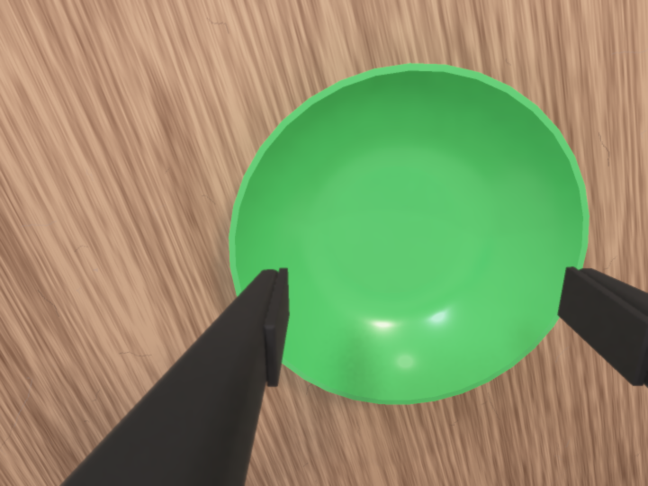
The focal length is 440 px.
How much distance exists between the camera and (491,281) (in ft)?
0.841

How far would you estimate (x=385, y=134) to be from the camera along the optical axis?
23.2 cm

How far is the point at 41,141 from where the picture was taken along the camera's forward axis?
241 millimetres

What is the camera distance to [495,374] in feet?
0.794

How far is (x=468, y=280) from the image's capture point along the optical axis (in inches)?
10.35

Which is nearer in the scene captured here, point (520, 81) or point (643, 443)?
point (520, 81)

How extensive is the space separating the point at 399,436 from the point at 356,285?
12.3 centimetres

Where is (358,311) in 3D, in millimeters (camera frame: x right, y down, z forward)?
(21, 42, 268)

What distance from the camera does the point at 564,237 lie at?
225 millimetres

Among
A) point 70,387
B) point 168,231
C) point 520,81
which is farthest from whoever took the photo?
point 70,387

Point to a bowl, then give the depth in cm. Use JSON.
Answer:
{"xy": [412, 230], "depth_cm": 25.6}

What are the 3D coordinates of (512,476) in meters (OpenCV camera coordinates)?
(0.139, 0.172, 0.322)

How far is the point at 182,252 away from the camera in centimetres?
26.2

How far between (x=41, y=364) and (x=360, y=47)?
0.278 meters

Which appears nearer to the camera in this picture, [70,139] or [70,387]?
[70,139]

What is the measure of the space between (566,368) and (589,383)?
0.071 feet

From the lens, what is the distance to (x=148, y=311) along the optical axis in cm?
27.5

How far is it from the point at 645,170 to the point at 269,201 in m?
0.216
